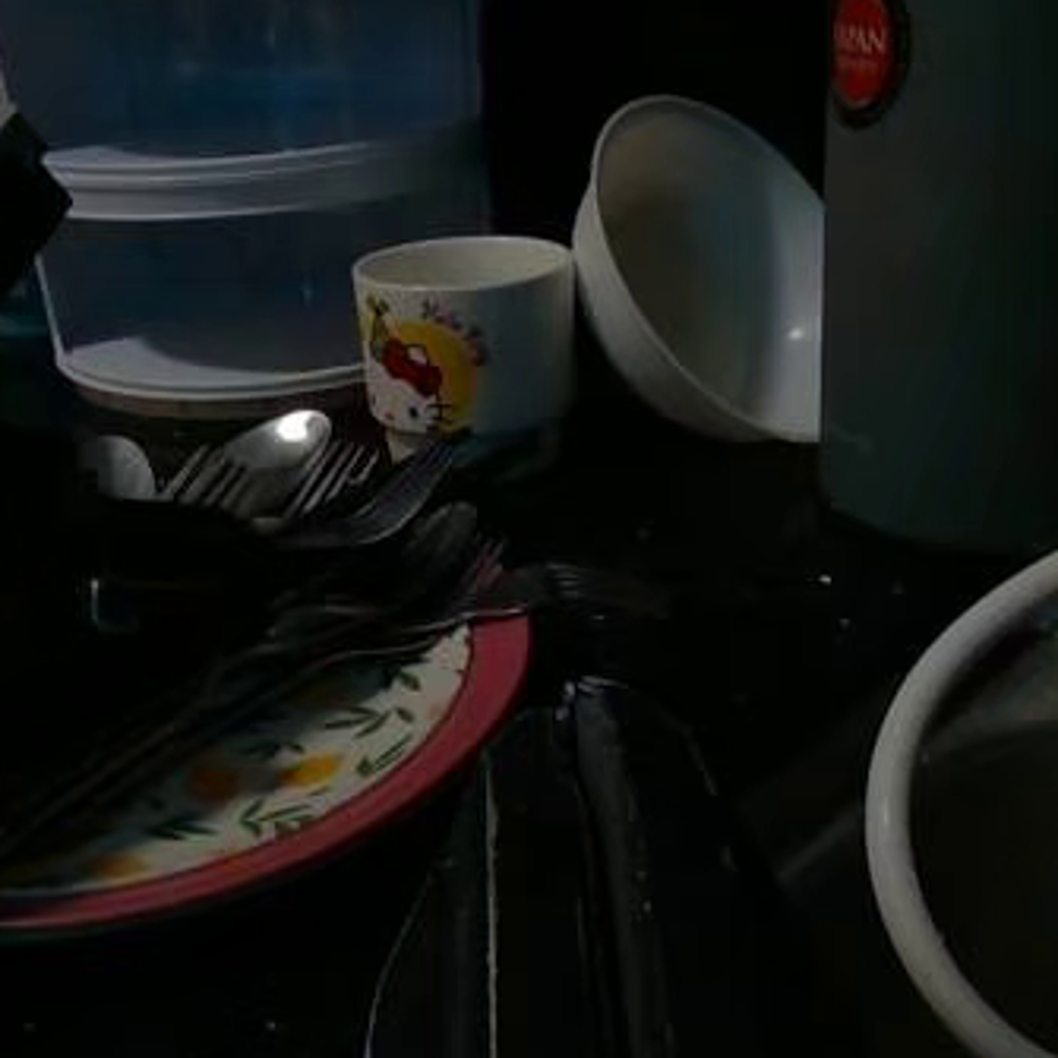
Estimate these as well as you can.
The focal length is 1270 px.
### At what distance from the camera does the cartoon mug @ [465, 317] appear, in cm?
44.5

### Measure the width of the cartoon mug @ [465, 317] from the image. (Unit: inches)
3.0

